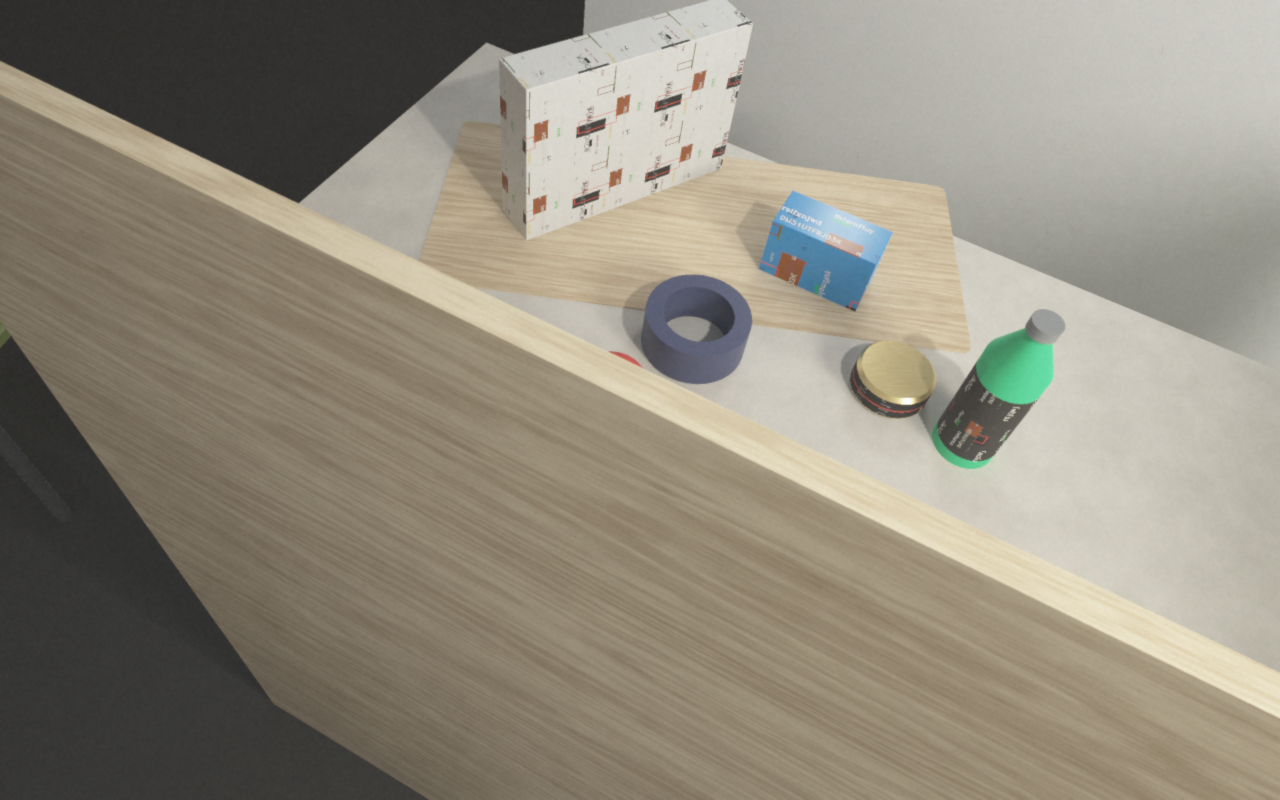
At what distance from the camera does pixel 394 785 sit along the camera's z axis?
1578mm

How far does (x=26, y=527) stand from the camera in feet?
5.846

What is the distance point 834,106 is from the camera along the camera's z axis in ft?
4.754

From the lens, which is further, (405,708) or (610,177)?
(405,708)

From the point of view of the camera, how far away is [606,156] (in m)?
1.032

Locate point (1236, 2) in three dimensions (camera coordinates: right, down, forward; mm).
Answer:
(717, -478, 1096)

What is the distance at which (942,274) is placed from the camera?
1.100 m

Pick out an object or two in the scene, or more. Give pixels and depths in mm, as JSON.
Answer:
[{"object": "box", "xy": [824, 250], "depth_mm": 1005}]

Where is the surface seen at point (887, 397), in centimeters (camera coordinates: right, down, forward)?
(25.5, -0.3, 94.0)

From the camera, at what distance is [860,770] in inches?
23.46

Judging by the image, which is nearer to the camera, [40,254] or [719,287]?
[40,254]

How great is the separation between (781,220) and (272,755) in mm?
1277

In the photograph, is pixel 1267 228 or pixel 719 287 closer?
pixel 719 287

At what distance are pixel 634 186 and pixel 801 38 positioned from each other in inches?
19.20

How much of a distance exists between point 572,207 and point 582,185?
0.031 m

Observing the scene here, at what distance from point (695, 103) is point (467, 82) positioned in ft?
1.158

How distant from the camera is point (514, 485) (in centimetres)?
53.8

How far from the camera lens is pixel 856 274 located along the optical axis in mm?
1008
